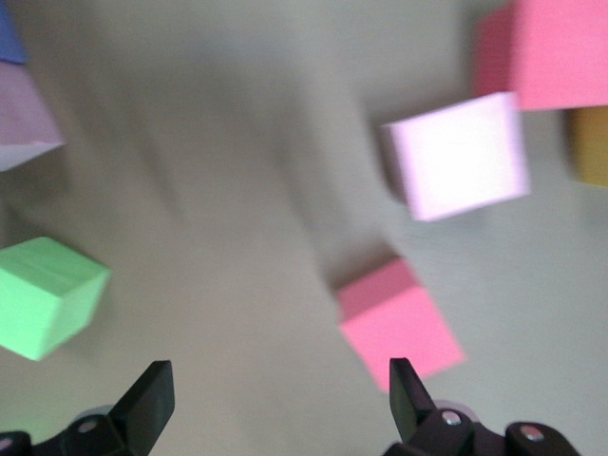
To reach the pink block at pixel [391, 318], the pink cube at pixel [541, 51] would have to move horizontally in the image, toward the left.
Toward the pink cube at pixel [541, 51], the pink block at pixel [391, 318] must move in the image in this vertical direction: up.
